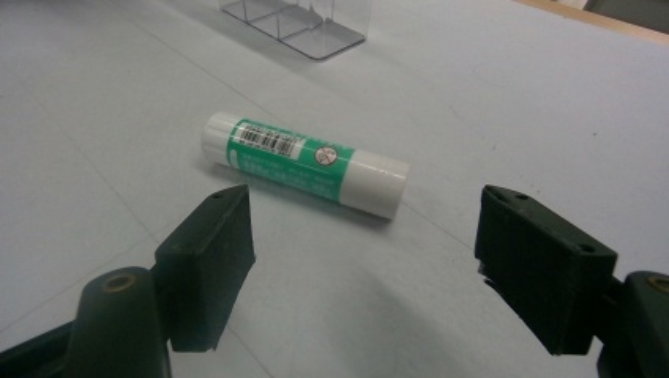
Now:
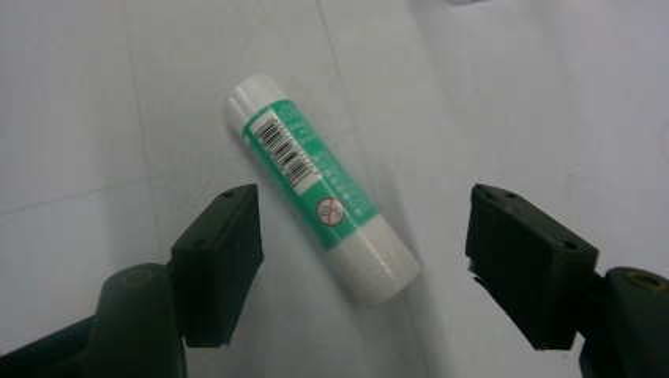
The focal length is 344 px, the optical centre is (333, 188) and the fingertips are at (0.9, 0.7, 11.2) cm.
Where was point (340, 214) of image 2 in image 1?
[334, 153]
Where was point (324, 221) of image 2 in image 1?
[324, 163]
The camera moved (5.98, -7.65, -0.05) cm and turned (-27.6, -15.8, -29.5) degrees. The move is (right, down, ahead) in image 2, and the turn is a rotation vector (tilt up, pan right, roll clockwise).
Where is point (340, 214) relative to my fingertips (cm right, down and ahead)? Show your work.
Same point in image 1: (334, 153)
Lens distortion: small
Without the rotation = (334, 153) rotated by (27.6, 15.8, 29.5) degrees = (510, -3)
Disparity in y = -3 - 214 = -217 px
Pixels from centre = -3 - 188 = -191 px
Depth = (focal length * move down - pixels from centre * move ahead) / disparity = (344 * (-7.65) - (-191) * (-0.05)) / (-217) = (-2631.6 - 9.55) / (-217) = -2641.15 / (-217) = 12.2 cm
Right of the camera = (x - centre x) * depth / focal length = (340 - 333) * 12.2 / 344 = 0.2 cm
Down from the camera = (y - centre y) * depth / focal length = (214 - 188) * 12.2 / 344 = 0.9 cm
Offset = (right, down, depth) - fingertips = (0.2, 0.9, 12.2) - (0.9, 0.7, 11.2) = (-0.7, 0.2, 1.0) cm
Is that point where the fingertips would close? maybe
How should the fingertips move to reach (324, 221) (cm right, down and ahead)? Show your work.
Same point in image 1: (324, 163)
Lens distortion: small
Without the rotation = (324, 163) rotated by (27.6, 15.8, 29.5) degrees = (491, 4)
Disparity in y = 4 - 221 = -217 px
Pixels from centre = 4 - 188 = -184 px
Depth = (focal length * move down - pixels from centre * move ahead) / disparity = (344 * (-7.65) - (-184) * (-0.05)) / (-217) = (-2631.6 - 9.2) / (-217) = -2640.8 / (-217) = 12.2 cm
Right of the camera = (x - centre x) * depth / focal length = (324 - 333) * 12.2 / 344 = -0.3 cm
Down from the camera = (y - centre y) * depth / focal length = (221 - 188) * 12.2 / 344 = 1.2 cm
Offset = (right, down, depth) - fingertips = (-0.3, 1.2, 12.2) - (0.9, 0.7, 11.2) = (-1.2, 0.5, 1.0) cm
Is that point where the fingertips would close? maybe
